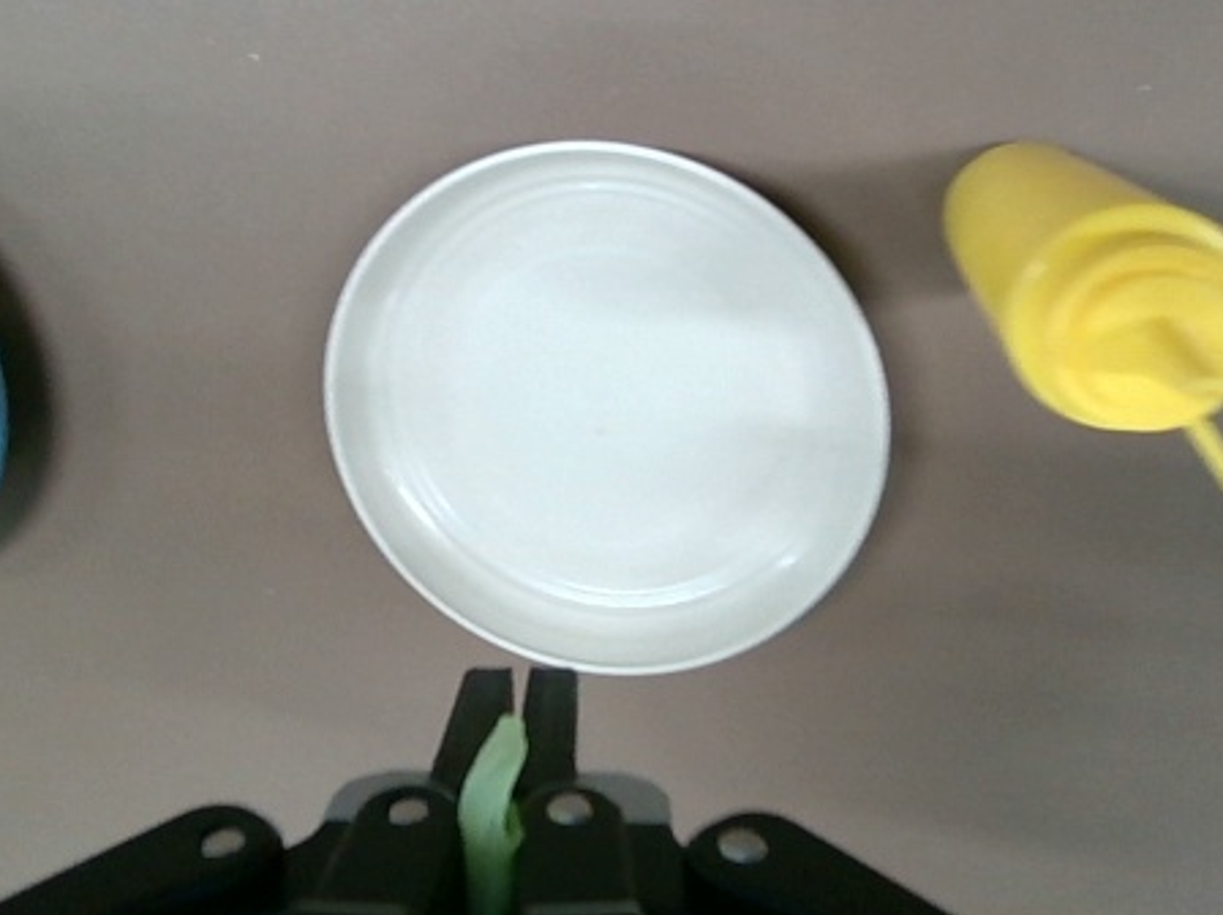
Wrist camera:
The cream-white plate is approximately 8 inches in width.
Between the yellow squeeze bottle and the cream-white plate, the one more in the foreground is the yellow squeeze bottle.
